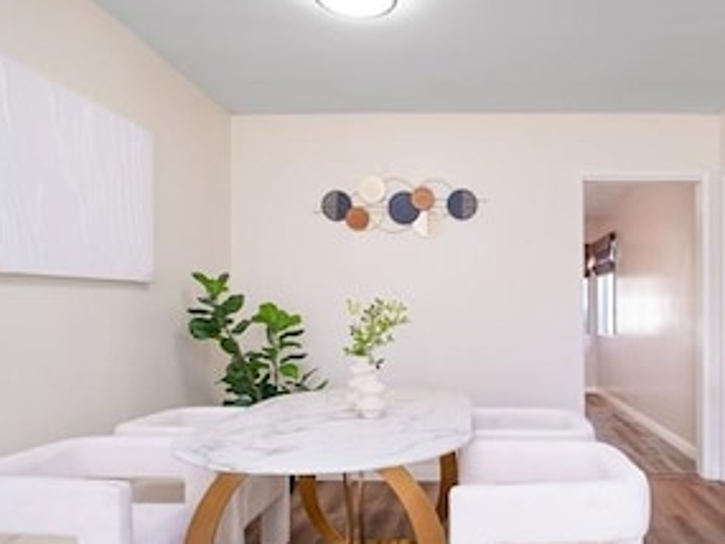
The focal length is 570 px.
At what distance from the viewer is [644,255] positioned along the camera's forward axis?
5.25m

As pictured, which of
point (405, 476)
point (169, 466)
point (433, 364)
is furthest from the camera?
point (433, 364)

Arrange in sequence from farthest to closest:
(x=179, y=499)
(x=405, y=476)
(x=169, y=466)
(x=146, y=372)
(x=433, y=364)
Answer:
(x=433, y=364) > (x=146, y=372) > (x=179, y=499) > (x=169, y=466) > (x=405, y=476)

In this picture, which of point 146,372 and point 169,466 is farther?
point 146,372

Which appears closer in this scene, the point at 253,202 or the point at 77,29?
the point at 77,29

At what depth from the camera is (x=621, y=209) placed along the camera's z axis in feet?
19.9

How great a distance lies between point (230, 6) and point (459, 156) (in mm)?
1644

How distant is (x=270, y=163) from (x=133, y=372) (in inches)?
66.2

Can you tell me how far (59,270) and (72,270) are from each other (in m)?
0.07

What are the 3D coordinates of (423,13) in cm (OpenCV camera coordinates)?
(31, -112, 254)

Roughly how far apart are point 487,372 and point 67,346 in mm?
2278

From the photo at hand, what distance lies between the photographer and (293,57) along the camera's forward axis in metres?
3.15

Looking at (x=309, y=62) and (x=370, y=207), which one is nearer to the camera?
(x=309, y=62)

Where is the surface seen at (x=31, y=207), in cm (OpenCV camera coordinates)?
(-112, -22, 244)

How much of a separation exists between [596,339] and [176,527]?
6962 mm

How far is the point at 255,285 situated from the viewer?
408 centimetres

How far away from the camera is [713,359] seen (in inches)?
127

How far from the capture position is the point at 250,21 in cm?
281

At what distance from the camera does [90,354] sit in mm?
2750

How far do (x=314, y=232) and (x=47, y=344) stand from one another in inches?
71.2

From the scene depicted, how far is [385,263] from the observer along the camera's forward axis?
12.7 feet

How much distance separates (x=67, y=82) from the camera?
8.90 feet

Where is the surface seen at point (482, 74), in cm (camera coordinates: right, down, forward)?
(71, -108, 312)
